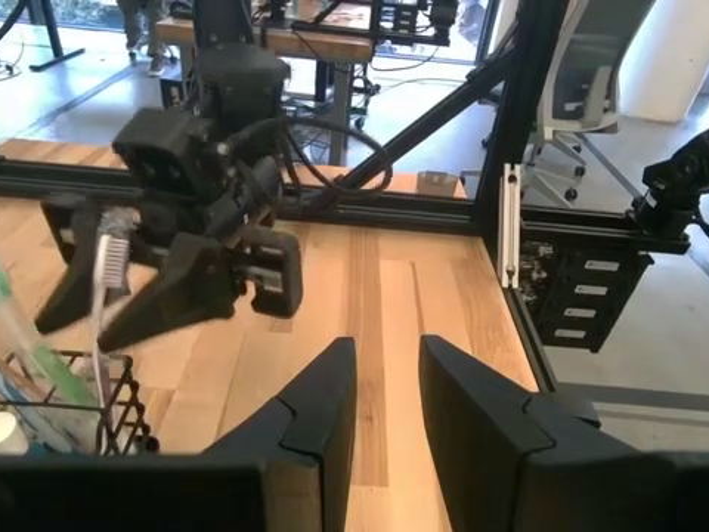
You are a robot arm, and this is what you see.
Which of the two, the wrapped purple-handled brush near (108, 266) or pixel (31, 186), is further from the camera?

pixel (31, 186)

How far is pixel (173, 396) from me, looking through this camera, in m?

0.390 m

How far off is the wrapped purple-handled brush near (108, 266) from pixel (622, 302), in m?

0.665 m

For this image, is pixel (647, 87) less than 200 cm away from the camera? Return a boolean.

false

